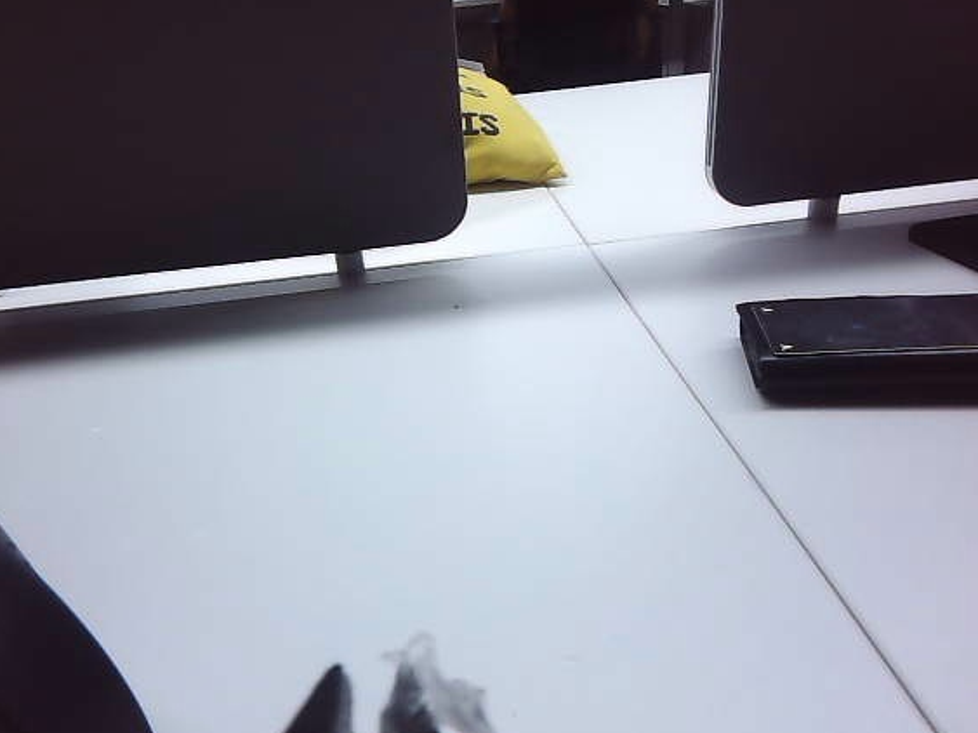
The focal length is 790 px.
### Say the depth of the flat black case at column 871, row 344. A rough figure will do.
approx. 421 millimeters

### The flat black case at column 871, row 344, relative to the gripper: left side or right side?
right

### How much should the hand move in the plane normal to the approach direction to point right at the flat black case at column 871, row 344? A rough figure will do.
228 millimeters to the right / 128 millimeters down

